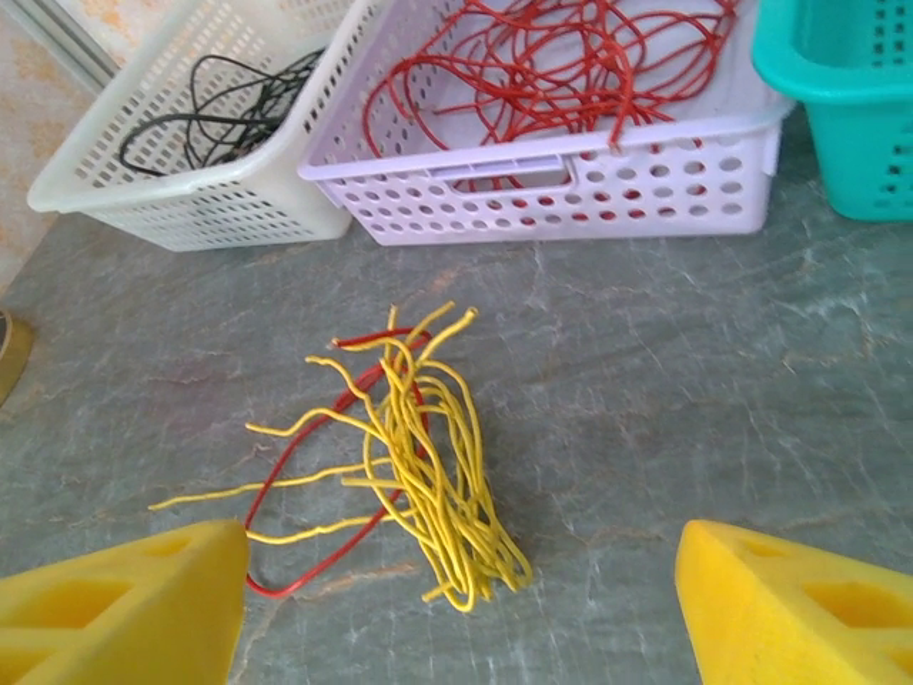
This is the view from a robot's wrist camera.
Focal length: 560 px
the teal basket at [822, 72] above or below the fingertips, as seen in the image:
Above.
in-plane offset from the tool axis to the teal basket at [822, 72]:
11.8 centimeters right, then 7.2 centimeters up.
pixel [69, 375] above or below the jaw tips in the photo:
Above.
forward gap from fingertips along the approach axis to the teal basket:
13.3 centimeters.
